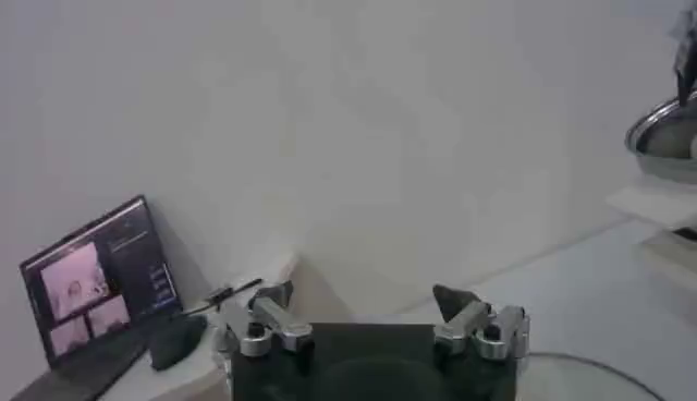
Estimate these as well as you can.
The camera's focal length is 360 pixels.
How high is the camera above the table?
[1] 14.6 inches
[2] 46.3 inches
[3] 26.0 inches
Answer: [1] 14.6 inches
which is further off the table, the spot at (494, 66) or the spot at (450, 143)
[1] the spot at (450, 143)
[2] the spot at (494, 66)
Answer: [2] the spot at (494, 66)
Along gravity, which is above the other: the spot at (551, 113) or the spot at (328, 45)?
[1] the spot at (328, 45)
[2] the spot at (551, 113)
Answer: [1] the spot at (328, 45)
